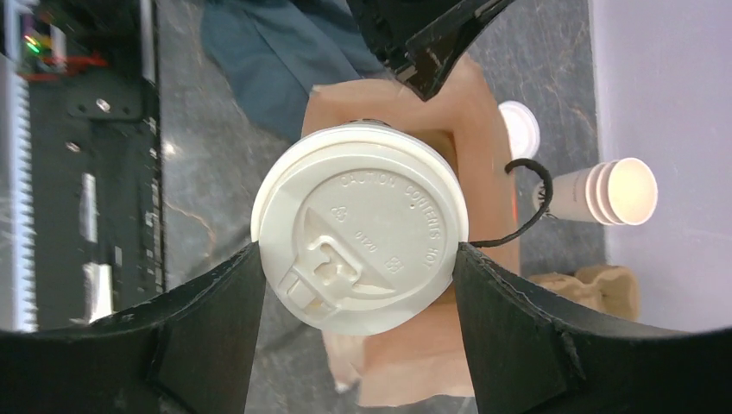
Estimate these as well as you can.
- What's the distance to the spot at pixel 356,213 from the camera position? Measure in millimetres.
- 136 mm
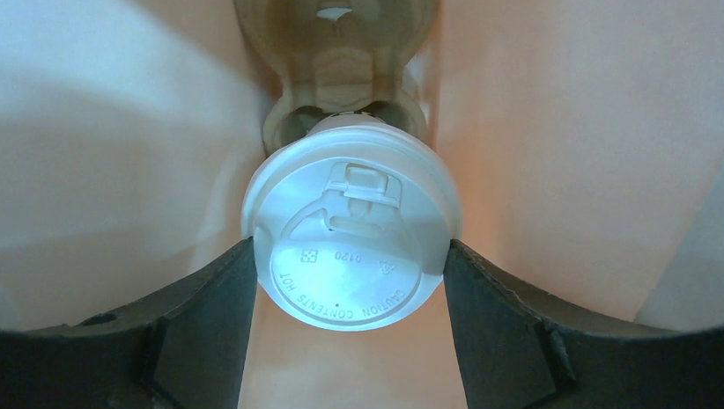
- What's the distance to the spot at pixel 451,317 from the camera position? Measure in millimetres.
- 135 mm
